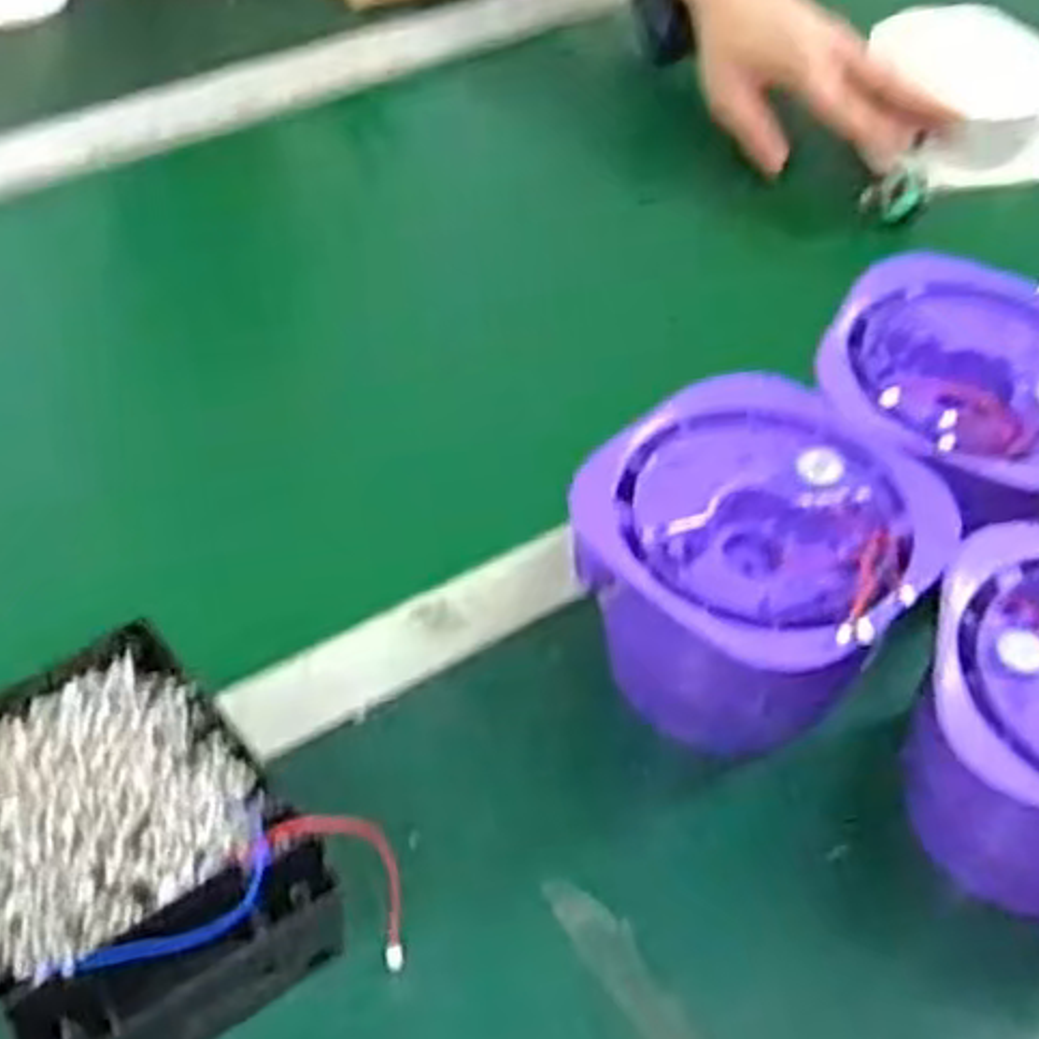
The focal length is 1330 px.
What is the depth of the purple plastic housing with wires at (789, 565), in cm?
57.3
